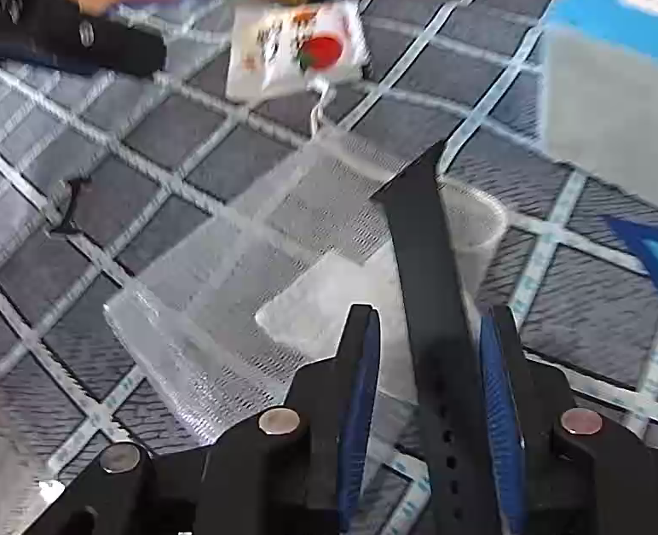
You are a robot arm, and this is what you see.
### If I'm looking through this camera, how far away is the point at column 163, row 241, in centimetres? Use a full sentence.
The distance from the camera to the point at column 163, row 241 is 17.6 centimetres.

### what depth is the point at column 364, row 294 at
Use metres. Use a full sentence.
The point at column 364, row 294 has a depth from the camera of 0.150 metres.

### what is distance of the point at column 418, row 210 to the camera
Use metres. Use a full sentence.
The point at column 418, row 210 appears at a camera distance of 0.152 metres.

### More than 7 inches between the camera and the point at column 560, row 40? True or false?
false

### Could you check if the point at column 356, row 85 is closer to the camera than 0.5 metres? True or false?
true

